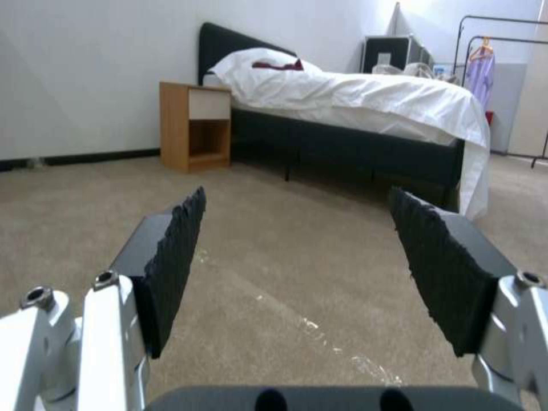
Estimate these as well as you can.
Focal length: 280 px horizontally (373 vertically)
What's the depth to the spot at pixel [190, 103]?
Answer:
~1.77 m
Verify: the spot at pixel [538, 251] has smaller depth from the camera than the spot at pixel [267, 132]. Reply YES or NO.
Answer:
YES
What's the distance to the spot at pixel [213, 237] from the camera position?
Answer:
~1.11 m
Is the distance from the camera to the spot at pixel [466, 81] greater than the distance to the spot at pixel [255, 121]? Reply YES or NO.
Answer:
YES
